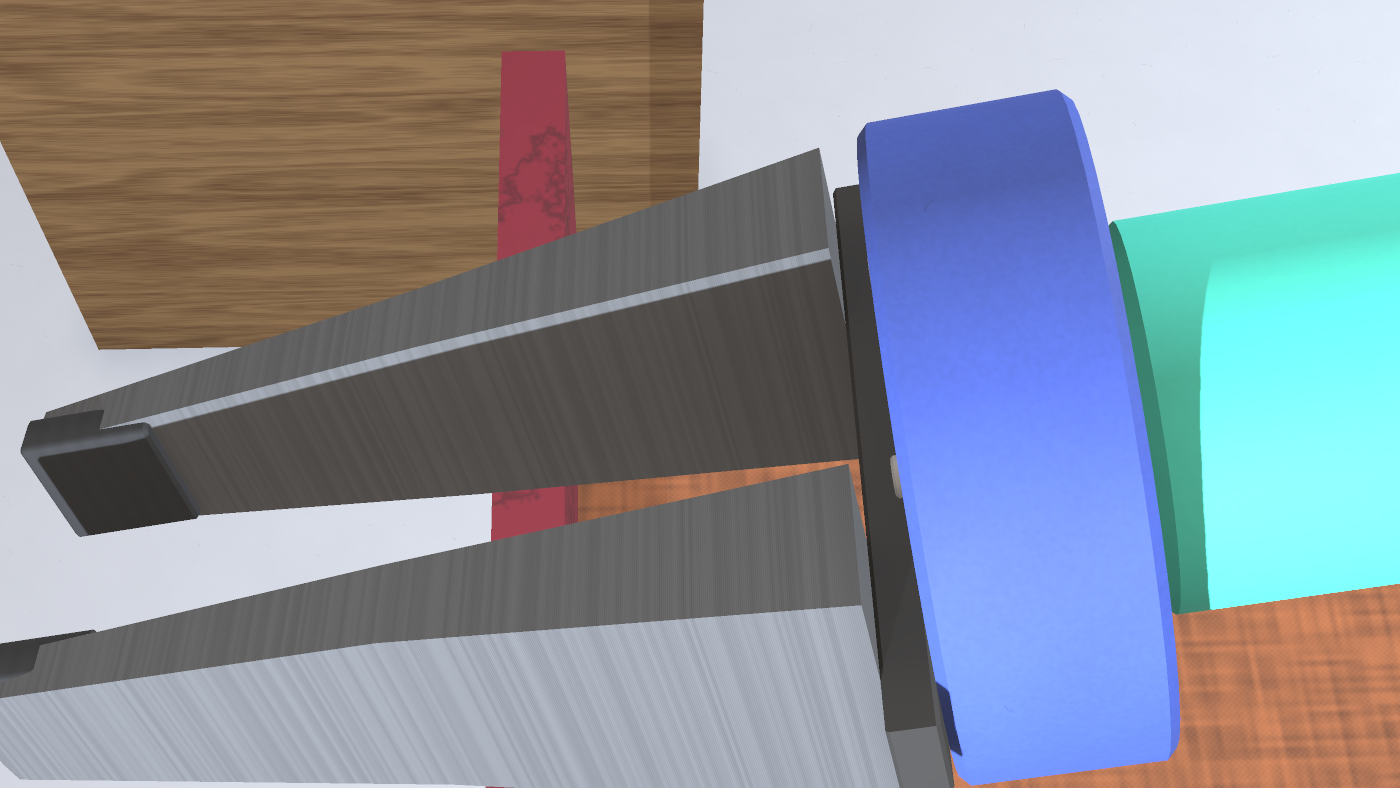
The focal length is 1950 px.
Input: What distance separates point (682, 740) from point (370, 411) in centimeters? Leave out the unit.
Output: 7
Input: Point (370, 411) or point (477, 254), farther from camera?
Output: point (477, 254)
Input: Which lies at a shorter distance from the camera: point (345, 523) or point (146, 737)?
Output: point (146, 737)
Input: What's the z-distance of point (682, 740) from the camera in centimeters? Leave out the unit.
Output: 23
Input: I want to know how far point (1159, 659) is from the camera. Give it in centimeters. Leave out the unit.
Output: 21
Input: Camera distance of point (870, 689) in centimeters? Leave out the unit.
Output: 22
